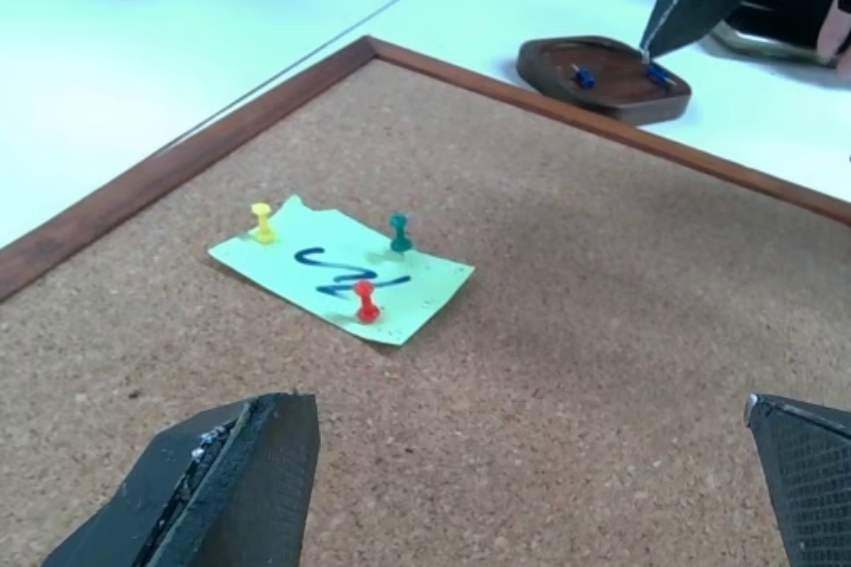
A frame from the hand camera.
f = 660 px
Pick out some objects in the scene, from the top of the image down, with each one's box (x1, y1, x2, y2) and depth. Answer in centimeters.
1. brown wooden tray: [517, 35, 692, 126], 38.3 cm
2. green paper note: [210, 196, 473, 346], 23.7 cm
3. yellow push pin: [252, 203, 275, 243], 23.8 cm
4. green push pin: [389, 213, 413, 253], 24.1 cm
5. red push pin: [354, 280, 381, 324], 21.8 cm

